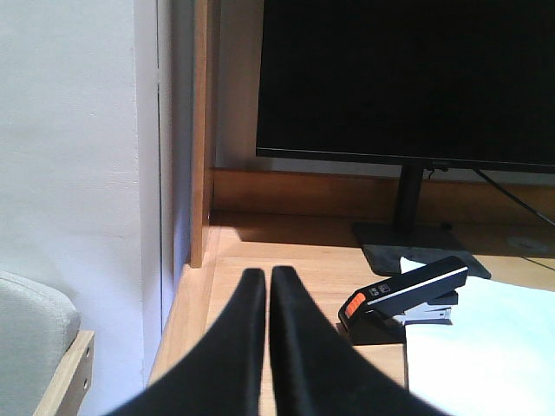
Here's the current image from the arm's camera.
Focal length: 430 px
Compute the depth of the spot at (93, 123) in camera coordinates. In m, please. 0.531
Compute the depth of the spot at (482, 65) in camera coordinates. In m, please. 0.581
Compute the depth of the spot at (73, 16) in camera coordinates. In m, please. 0.493
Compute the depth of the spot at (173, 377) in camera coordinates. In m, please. 0.068
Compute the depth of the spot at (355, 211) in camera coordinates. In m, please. 0.813
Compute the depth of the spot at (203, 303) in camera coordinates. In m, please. 0.522
